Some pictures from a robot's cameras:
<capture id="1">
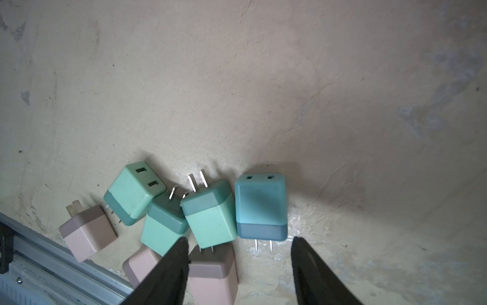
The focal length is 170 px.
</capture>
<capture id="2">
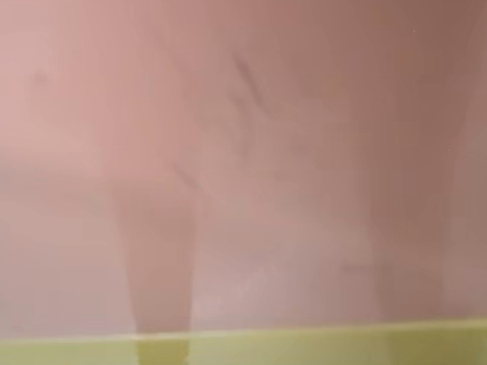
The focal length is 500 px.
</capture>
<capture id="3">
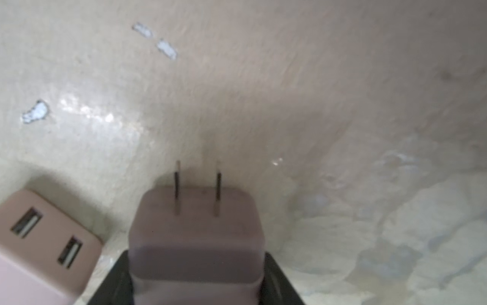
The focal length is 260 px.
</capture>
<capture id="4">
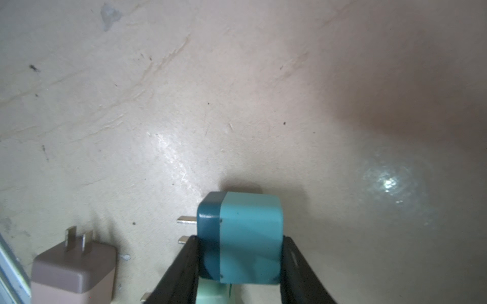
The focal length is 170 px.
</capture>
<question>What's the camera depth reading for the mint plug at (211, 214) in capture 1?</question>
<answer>~5.7 inches.</answer>
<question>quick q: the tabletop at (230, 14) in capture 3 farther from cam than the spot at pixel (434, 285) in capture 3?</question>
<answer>Nope.</answer>
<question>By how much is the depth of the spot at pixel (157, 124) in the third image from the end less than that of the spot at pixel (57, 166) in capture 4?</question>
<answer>3.1 inches.</answer>
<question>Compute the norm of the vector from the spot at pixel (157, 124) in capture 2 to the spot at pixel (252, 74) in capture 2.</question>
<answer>~0.5 inches.</answer>
